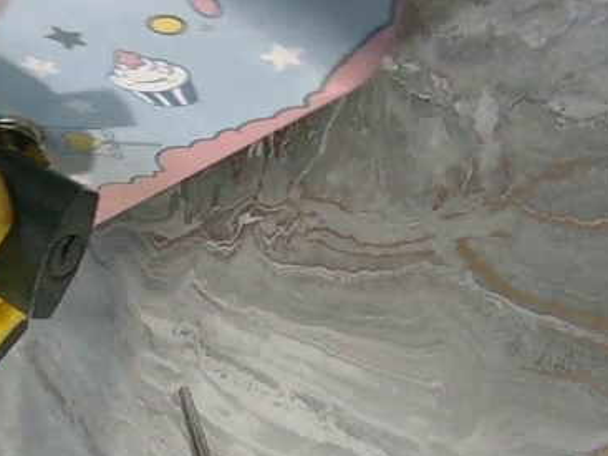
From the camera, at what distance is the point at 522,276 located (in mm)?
134

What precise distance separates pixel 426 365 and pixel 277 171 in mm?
73

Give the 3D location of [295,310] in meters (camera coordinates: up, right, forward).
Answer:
(-0.024, -0.003, 0.185)

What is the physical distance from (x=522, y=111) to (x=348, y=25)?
0.146 feet

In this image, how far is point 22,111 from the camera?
140 millimetres

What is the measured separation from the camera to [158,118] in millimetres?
137

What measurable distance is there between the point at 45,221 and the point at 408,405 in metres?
0.093

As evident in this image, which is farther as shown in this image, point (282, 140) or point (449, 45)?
point (282, 140)

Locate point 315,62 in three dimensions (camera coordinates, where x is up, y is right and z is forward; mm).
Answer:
(28, 2, 113)

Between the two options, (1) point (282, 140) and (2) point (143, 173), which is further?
(1) point (282, 140)

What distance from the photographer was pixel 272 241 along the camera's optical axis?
0.194 meters

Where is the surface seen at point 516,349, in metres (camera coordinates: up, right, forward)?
(-0.024, 0.042, 0.134)

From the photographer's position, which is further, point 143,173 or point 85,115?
point 143,173

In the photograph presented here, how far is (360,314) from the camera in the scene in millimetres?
166

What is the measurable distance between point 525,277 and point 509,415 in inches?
1.11

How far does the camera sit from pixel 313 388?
17.8 centimetres

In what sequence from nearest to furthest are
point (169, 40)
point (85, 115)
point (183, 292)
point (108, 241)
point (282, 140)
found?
point (169, 40), point (85, 115), point (282, 140), point (183, 292), point (108, 241)

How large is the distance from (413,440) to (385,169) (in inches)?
2.54

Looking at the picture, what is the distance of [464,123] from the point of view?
145 mm

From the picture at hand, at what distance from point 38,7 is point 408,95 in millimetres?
85

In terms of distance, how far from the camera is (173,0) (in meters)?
0.100

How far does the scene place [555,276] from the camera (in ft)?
0.422

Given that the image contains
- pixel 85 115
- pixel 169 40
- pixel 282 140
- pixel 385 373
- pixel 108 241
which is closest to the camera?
pixel 169 40
